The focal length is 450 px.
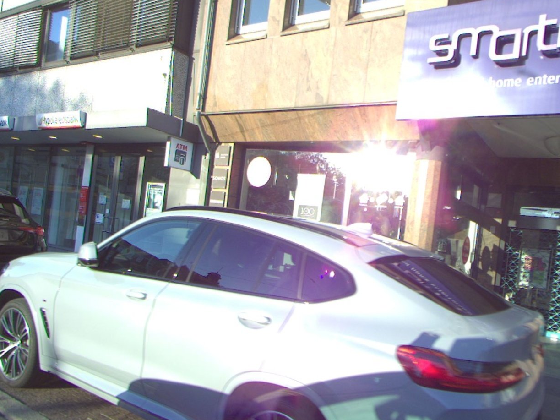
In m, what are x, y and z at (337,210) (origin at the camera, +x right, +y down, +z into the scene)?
(1.77, 0.00, 13.75)

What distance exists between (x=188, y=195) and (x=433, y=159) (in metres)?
5.48

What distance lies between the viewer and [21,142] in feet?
47.6

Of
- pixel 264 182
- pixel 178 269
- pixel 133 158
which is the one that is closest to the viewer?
pixel 178 269

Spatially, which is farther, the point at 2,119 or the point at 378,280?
the point at 2,119

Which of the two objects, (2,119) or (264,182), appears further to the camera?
(2,119)

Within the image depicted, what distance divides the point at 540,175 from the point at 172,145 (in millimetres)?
7889

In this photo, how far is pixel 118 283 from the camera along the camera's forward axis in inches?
126

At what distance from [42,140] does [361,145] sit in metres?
9.52

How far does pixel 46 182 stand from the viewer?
15.5 m

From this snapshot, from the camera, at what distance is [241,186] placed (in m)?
9.85

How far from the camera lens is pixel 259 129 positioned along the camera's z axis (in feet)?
29.3

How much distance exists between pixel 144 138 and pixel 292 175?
3.70 metres

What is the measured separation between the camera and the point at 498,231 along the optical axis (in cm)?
966

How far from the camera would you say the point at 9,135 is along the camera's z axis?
523 inches

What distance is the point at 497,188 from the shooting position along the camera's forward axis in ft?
32.2

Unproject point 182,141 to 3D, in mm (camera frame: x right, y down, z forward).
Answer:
(-2022, -1376, 10082)

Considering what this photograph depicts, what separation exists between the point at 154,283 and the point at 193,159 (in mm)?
7471

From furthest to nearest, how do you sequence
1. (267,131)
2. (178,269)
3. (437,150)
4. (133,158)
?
(133,158), (267,131), (437,150), (178,269)

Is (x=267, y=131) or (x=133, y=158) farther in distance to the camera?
(x=133, y=158)

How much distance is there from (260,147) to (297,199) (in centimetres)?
127

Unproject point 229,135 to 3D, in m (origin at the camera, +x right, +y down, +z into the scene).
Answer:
(-0.98, -1.42, 9.48)

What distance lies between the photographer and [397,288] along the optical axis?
2175 mm
